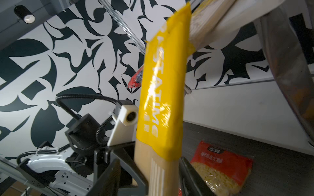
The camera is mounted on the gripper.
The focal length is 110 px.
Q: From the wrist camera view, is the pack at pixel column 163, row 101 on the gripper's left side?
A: no
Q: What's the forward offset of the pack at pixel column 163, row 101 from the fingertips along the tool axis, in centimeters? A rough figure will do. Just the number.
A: 4
